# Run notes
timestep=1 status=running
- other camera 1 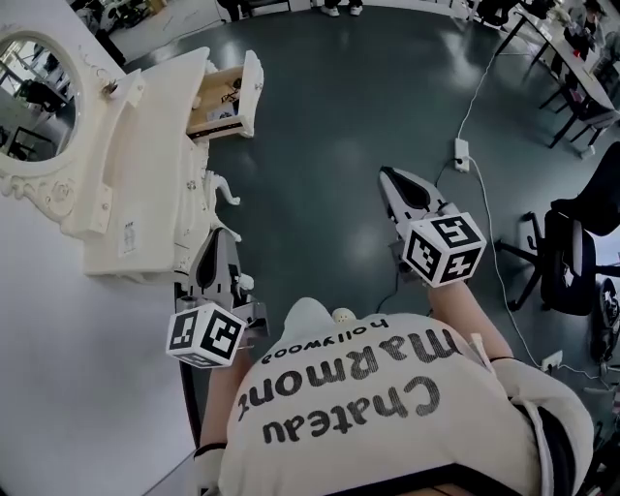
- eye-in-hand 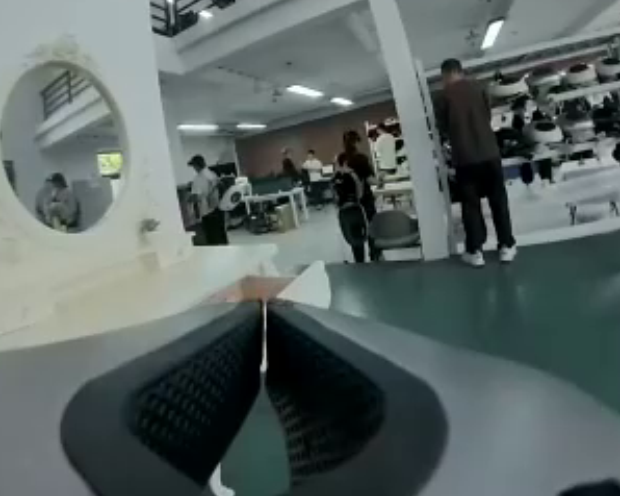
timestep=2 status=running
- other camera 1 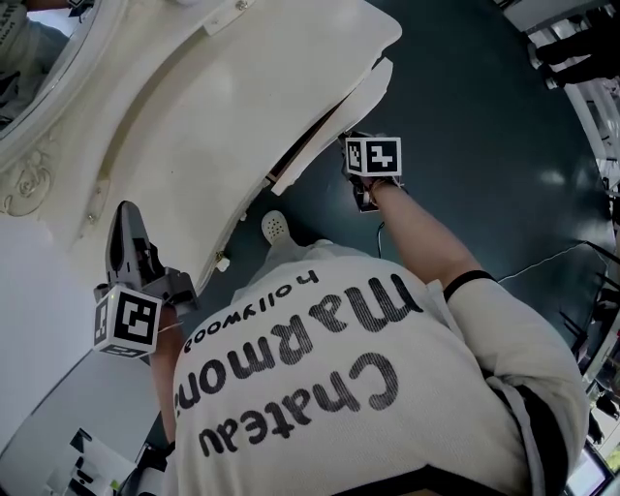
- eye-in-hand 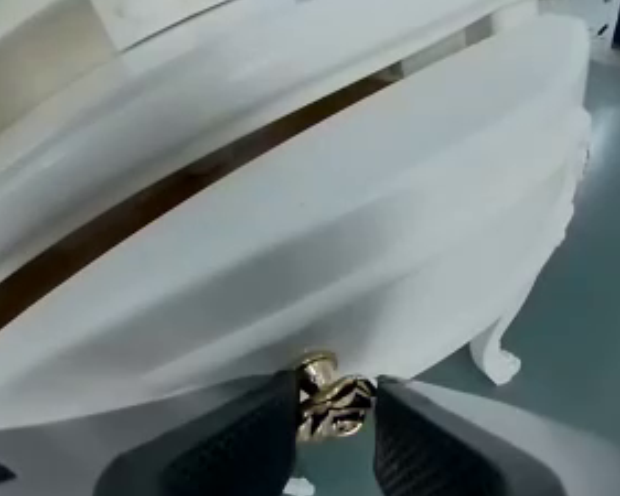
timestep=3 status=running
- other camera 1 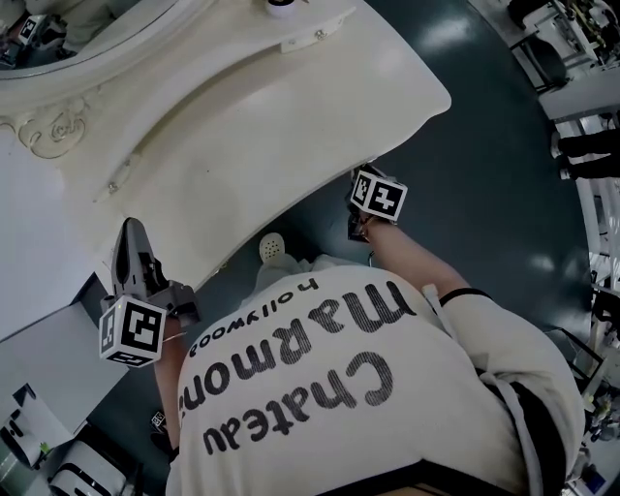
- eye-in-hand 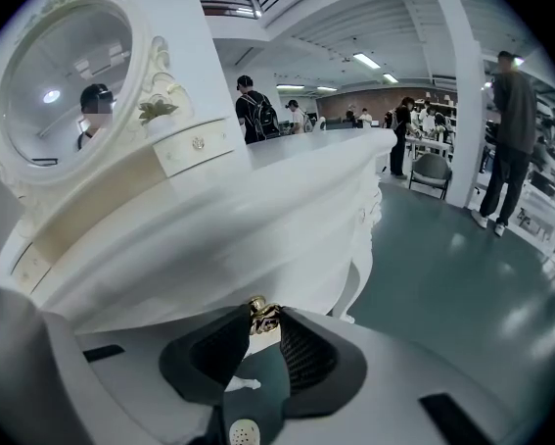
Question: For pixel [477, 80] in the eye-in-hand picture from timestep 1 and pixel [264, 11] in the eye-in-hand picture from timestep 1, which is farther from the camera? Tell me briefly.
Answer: Farther: pixel [264, 11] in the eye-in-hand picture from timestep 1

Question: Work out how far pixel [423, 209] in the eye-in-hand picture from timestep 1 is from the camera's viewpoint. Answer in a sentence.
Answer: I'd say 8.5 feet.

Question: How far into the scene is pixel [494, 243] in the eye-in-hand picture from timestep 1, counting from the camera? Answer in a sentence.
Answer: Pixel [494, 243] in the eye-in-hand picture from timestep 1 sits about 8.0 feet away.

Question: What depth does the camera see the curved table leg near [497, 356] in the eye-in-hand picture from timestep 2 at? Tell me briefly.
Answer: Looks like 1.9 feet.

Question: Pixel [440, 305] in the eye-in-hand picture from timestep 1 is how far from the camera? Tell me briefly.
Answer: Around 6.3 feet.

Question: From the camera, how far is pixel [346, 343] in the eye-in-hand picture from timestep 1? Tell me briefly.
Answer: 0.3 feet or so.

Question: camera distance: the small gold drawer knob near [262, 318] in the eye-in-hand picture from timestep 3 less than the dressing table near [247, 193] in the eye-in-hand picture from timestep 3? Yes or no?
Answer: No.

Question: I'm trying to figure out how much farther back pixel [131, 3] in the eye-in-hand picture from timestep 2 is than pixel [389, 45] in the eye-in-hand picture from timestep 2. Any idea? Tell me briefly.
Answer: Approximately 0.5 feet.

